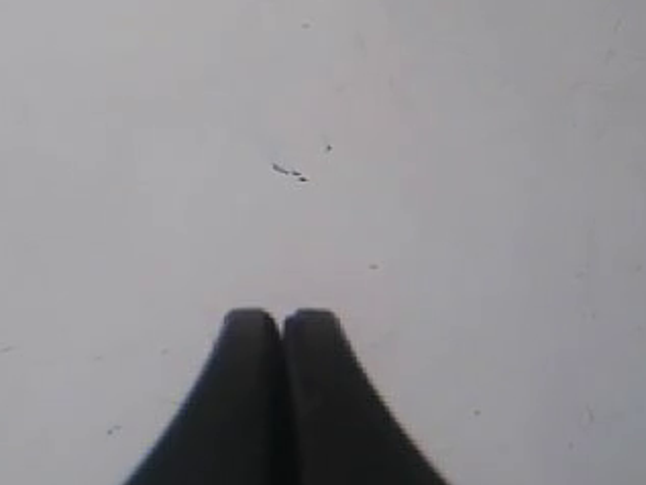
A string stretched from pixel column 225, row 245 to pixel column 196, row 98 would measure 6.7 centimetres.
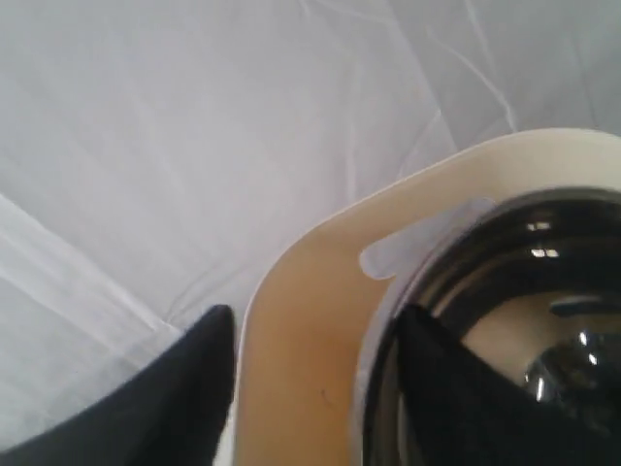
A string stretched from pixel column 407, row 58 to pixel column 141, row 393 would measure 26.5 centimetres.
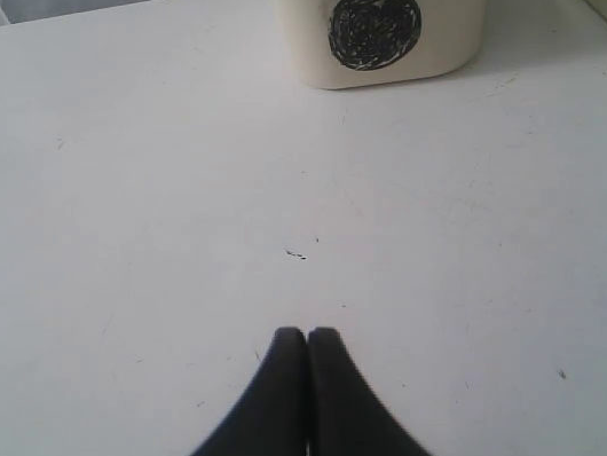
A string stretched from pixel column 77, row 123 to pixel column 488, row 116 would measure 31.4 centimetres.
